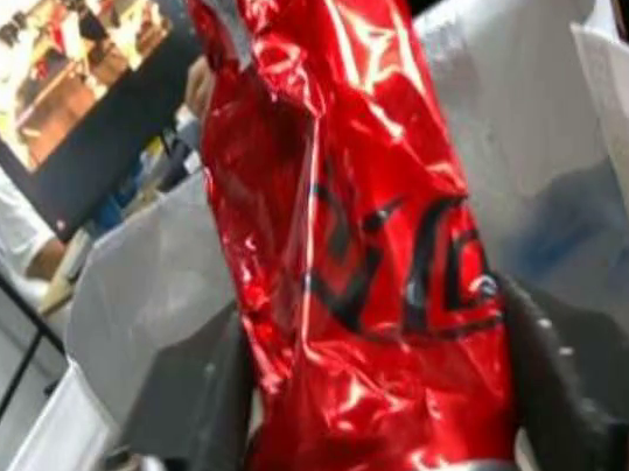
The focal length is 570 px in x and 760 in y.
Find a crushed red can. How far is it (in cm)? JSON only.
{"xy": [364, 286], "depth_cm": 10.3}
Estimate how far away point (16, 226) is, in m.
1.74
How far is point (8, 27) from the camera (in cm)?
105.9
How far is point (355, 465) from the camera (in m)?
0.10
